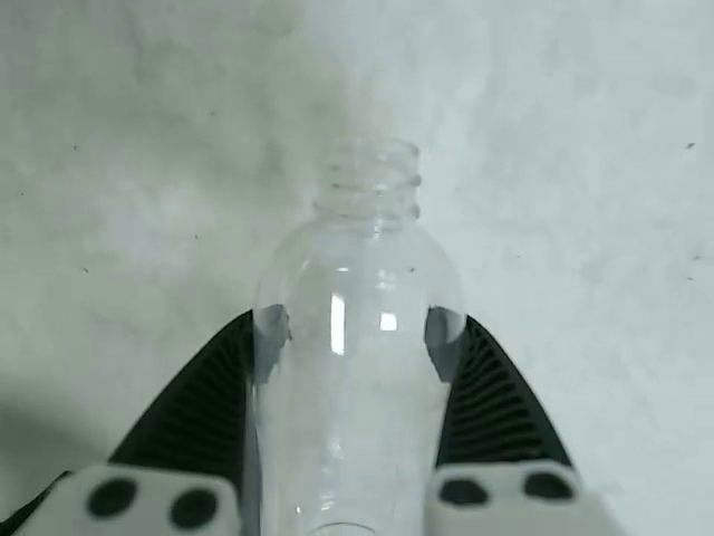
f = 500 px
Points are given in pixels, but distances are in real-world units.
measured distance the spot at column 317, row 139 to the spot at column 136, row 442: 9.9 cm
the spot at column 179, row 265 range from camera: 17.2 cm
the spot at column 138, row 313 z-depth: 18.0 cm
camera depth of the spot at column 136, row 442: 8.6 cm
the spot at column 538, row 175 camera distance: 15.6 cm
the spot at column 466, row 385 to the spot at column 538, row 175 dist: 8.0 cm
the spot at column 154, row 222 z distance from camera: 16.6 cm
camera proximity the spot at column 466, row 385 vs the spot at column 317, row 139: The spot at column 466, row 385
